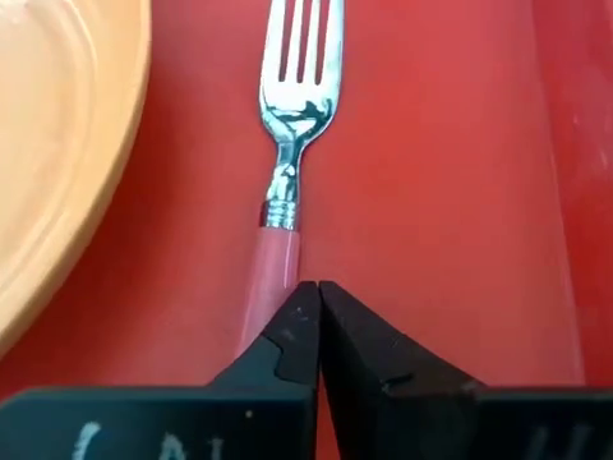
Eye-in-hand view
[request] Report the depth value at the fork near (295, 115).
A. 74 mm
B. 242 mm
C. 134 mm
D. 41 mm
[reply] C
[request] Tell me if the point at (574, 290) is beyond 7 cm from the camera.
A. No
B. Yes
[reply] B
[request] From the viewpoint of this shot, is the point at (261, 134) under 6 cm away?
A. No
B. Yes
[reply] A
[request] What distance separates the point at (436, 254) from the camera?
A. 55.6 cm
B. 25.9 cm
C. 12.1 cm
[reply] C
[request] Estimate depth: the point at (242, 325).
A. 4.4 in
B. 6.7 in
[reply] A
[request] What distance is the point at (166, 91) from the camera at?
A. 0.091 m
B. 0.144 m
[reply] B
